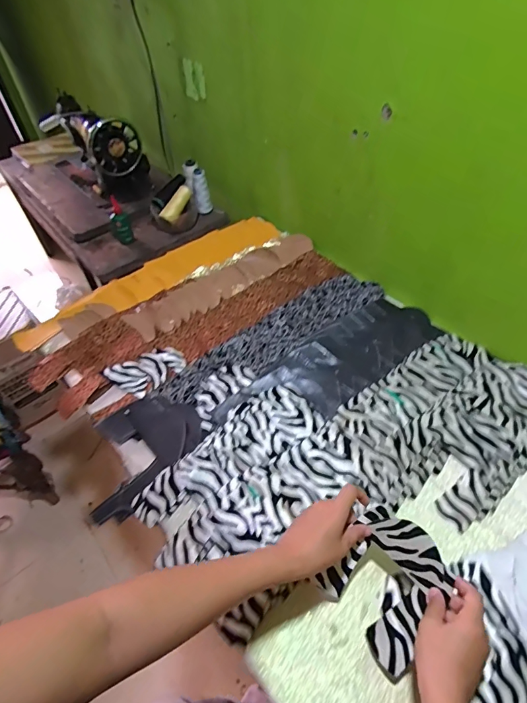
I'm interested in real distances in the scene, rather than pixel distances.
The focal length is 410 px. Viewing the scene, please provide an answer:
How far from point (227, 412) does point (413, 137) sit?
0.542 metres

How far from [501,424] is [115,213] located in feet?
3.133

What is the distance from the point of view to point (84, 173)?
128.2cm

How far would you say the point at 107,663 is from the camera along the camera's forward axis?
1.004ft

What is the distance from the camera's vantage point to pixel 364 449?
0.625 m

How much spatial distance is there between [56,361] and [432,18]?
83.4cm

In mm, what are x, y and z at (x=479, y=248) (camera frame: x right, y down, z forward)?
(374, -179, 718)

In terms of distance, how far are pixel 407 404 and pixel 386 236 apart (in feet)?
1.105

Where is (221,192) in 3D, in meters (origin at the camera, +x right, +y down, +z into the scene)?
(-0.123, -0.468, 1.221)

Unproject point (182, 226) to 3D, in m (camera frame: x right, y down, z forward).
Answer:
(-0.219, -0.339, 1.124)

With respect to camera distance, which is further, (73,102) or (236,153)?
(73,102)

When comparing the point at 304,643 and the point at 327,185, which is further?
the point at 327,185

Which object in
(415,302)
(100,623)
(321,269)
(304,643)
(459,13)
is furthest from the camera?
(321,269)

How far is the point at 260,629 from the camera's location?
49.9 cm

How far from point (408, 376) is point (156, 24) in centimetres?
107.5

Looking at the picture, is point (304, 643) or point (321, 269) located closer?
point (304, 643)

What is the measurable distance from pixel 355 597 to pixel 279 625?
0.329 ft

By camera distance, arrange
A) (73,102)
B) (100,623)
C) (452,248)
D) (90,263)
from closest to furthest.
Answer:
1. (100,623)
2. (452,248)
3. (90,263)
4. (73,102)

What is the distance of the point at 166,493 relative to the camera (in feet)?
1.992

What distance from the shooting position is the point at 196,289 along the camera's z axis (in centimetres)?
92.4

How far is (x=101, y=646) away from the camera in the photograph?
0.996ft

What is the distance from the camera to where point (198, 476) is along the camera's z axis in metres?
0.615

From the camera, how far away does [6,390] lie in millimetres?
1464
